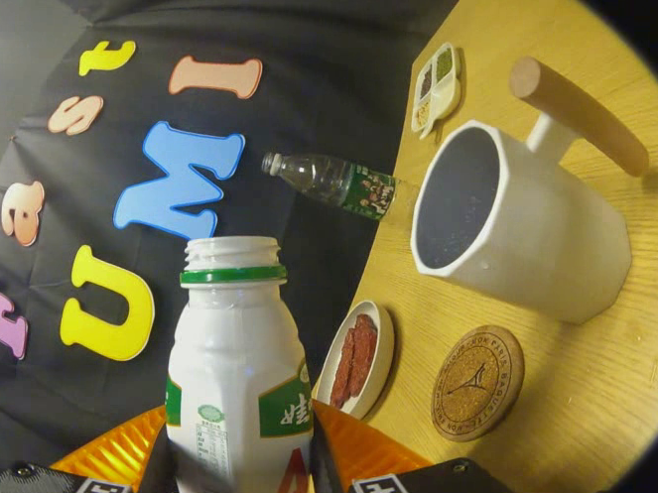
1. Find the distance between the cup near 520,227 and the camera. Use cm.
9.2 centimetres
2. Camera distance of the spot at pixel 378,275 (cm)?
48.5 centimetres
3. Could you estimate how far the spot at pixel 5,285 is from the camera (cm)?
66.6 centimetres
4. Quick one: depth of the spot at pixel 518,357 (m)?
0.143 metres
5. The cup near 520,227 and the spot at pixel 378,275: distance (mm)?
398 millimetres
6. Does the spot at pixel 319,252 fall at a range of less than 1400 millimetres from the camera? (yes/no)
yes
